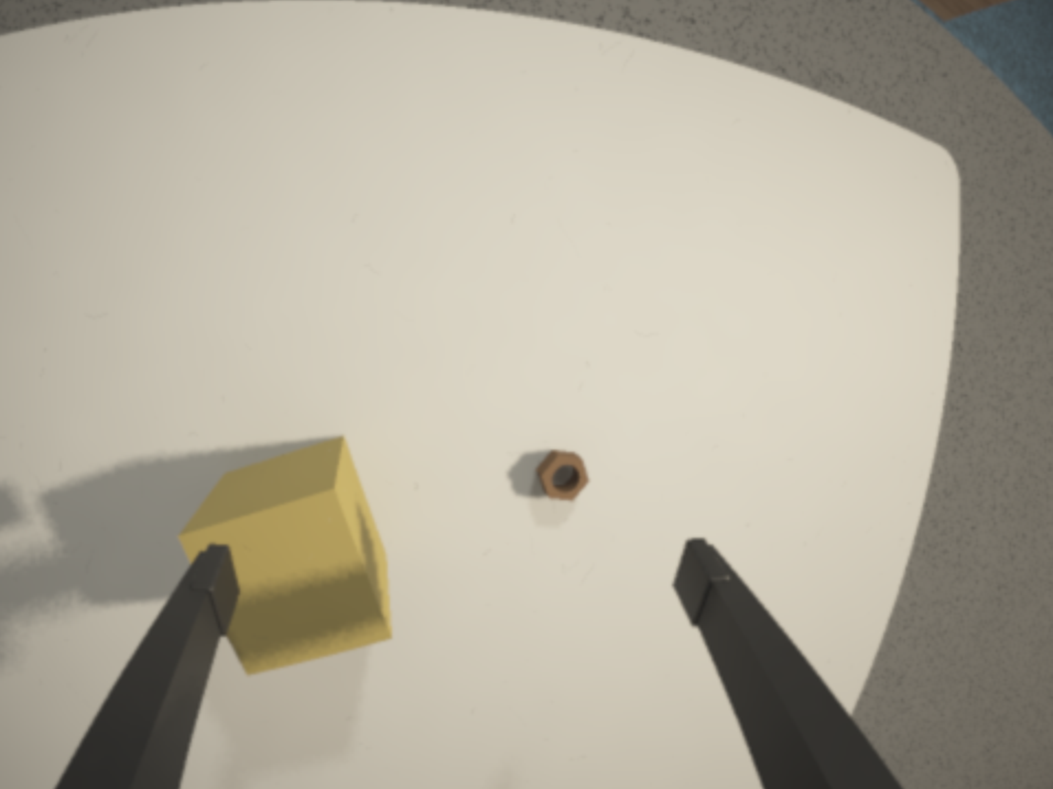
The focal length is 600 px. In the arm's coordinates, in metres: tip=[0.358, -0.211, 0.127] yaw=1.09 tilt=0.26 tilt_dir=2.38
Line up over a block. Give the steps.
Block: pixel (298, 556)
Spot straight below the gripper: (430, 469)
Error right in the picture ≈ -0.040 m
Error up in the picture ≈ -0.005 m
Picture right, in the arm's axes = (cos(yaw), sin(yaw)) = (cos(1.09), sin(1.09)) = (0.462, 0.887)
Picture up, in the arm's axes = (-sin(yaw), cos(yaw)) = (-0.887, 0.462)
Move = error right × picture right + error up × picture up = -0.040 × (0.462, 0.887) + (-0.005) × (-0.887, 0.462) = (-0.014, -0.038) m
New position = tip + move = (0.358, -0.211) + (-0.014, -0.038) = (0.344, -0.249) m
Distance to move = √((-0.014)² + (-0.038)²) = 0.040 m
Already lined up (within 0.02 m)? 0.040 ≥ 0.02, so no
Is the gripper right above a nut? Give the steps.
Nut: pixel (571, 483)
Spot straight below the gripper: (430, 469)
Error right in the picture ≈ 0.051 m
Error up in the picture ≈ -0.005 m
Picture right, in the arm's axes = (cos(yaw), sin(yaw)) = (cos(1.09), sin(1.09)) = (0.462, 0.887)
Picture up, in the arm's axes = (-sin(yaw), cos(yaw)) = (-0.887, 0.462)
Move = error right × picture right + error up × picture up = 0.051 × (0.462, 0.887) + (-0.005) × (-0.887, 0.462) = (0.028, 0.043) m
New position = tip + move = (0.358, -0.211) + (0.028, 0.043) = (0.386, -0.168) m
Distance to move = √(0.028² + 0.043²) = 0.051 m
Lined up (within 0.02 m)? 0.051 ≥ 0.02, so no
